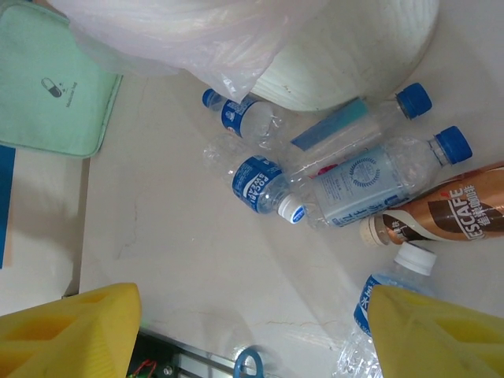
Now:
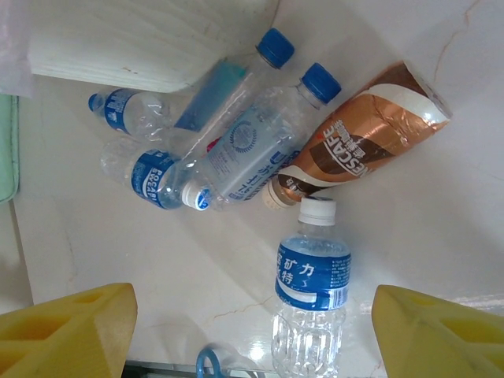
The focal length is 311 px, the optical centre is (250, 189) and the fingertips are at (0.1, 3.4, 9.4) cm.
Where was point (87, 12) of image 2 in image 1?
[299, 42]
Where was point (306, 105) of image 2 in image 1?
[434, 160]
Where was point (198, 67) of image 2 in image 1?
[337, 98]
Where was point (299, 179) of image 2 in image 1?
[406, 224]
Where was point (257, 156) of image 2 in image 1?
[374, 193]
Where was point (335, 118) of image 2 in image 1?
[465, 182]
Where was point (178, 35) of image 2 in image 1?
[343, 71]
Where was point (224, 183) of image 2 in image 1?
[332, 208]
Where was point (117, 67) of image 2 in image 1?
[281, 84]
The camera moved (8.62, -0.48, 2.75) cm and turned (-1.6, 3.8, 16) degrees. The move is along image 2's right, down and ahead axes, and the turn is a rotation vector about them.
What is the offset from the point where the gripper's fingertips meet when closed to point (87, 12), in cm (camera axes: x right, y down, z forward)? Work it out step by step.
In image 1: (299, 42)
Lens distortion: small
Without the rotation = (299, 42) rotated by (1.6, -3.8, -16) degrees = (235, 27)
Shift in x = 235 - 87 = 148 px
Pixels from centre = 235 - 250 = -15 px
Depth = (focal length * move right - pixels from centre * move ahead) / shift = (311 * 8.62 - (-15) * 2.75) / 148 = (2680.82 - (-41.25)) / 148 = 2722.07 / 148 = 18.4 cm
Right of the camera ≈ -9.8 cm
Down from the camera ≈ -10.6 cm
From the fingertips = (right, down, depth) - fingertips = (-9.8, -10.6, 18.4) - (0.1, 3.4, 9.4) = (-9.9, -14.0, 9.0) cm
Between the fingers? no
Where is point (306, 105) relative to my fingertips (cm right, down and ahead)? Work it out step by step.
In image 1: (434, 160)
Lens distortion: small
Without the rotation = (434, 160) rotated by (1.6, -3.8, -16) degrees = (393, 107)
Shift in x = 393 - 306 = 87 px
Pixels from centre = 393 - 250 = 143 px
Depth = (focal length * move right - pixels from centre * move ahead) / shift = (311 * 8.62 - 143 * 2.75) / 87 = (2680.82 - 393.25) / 87 = 2287.57 / 87 = 26.3 cm
Right of the camera = (x - centre x) * depth / focal length = (306 - 250) * 26.3 / 311 = 4.7 cm
Down from the camera = (y - centre y) * depth / focal length = (105 - 189) * 26.3 / 311 = -7.1 cm
From the fingertips = (right, down, depth) - fingertips = (4.7, -7.1, 26.3) - (0.1, 3.4, 9.4) = (4.6, -10.5, 16.9) cm
Between the fingers? no
